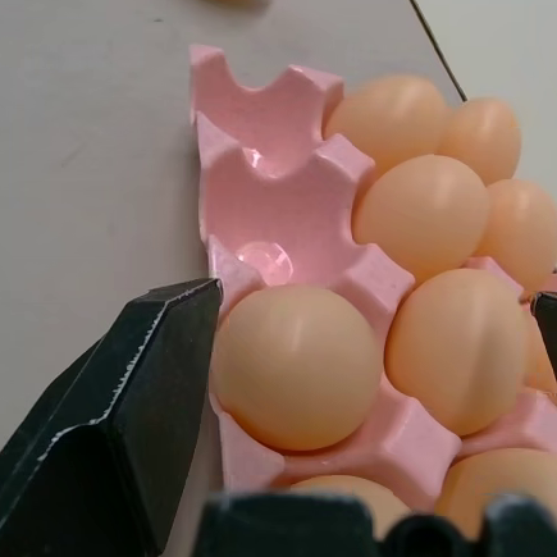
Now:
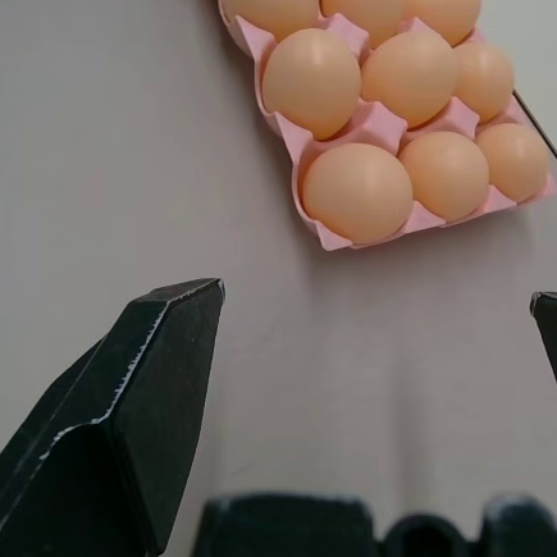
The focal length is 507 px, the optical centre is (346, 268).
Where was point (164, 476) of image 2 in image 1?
on the gripper
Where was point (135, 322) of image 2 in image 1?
on the gripper
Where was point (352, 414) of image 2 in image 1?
out of view
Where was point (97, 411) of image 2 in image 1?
on the gripper
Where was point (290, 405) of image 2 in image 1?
out of view
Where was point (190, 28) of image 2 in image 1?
hidden
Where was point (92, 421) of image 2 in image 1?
on the gripper
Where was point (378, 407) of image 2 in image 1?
out of view
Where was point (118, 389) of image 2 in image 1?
on the gripper
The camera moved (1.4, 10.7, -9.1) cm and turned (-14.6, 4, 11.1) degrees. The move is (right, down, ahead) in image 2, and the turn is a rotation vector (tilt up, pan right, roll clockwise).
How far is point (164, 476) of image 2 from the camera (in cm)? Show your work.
Match in image 1: it moves with the camera, so can't triangulate
Depth ~ 7.0 cm
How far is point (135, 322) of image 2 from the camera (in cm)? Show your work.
Match in image 1: it moves with the camera, so can't triangulate
Depth ~ 7.1 cm
